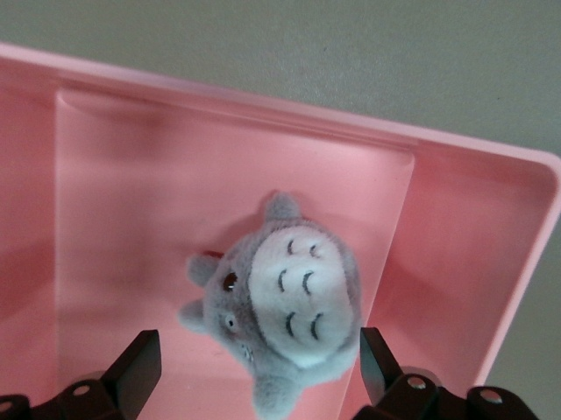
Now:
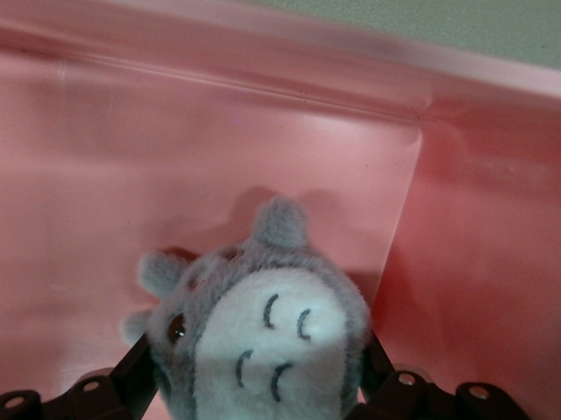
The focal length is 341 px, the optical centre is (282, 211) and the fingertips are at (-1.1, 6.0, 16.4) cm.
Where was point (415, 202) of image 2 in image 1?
[411, 205]
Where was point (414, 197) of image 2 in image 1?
[410, 201]
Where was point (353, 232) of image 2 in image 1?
[365, 226]
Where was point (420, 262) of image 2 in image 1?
[417, 247]
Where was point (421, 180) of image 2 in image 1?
[415, 190]
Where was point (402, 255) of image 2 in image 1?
[402, 242]
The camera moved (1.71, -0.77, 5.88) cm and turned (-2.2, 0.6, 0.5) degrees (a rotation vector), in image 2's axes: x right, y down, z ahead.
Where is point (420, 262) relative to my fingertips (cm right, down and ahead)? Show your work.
Match in image 1: (417, 247)
Lens distortion: small
With the camera's turn undone = (417, 247) rotated by (2.2, -0.6, -0.5) degrees = (413, 233)
Shift in y = 233 - 262 = -29 px
Pixels from centre = 233 - 211 = 22 px
Depth = (focal length * move down - pixels from centre * move ahead) / shift = (341 * (-0.77) - 22 * 5.88) / (-29) = (-262.57 - 129.36) / (-29) = -391.93 / (-29) = 13.5 cm
Right of the camera = (x - centre x) * depth / focal length = (420 - 282) * 13.5 / 341 = 5.5 cm
Down from the camera = (y - centre y) * depth / focal length = (262 - 211) * 13.5 / 341 = 2.0 cm
Offset = (right, down, depth) - fingertips = (5.5, 2.0, 13.5) - (-1.1, 6.0, 16.4) = (6.6, -4.0, -2.9) cm
Between the fingers? no
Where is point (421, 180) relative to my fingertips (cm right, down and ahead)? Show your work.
Match in image 1: (415, 190)
Lens distortion: small, but the point shifts too little to triangulate reliably
Depth by eye ~ 15.0 cm
Right of the camera = (x - centre x) * depth / focal length = (421 - 282) * 15.0 / 341 = 6.1 cm
Down from the camera = (y - centre y) * depth / focal length = (180 - 211) * 15.0 / 341 = -1.4 cm
Offset = (right, down, depth) - fingertips = (6.1, -1.4, 15.0) - (-1.1, 6.0, 16.4) = (7.2, -7.4, -1.4) cm
Between the fingers? no
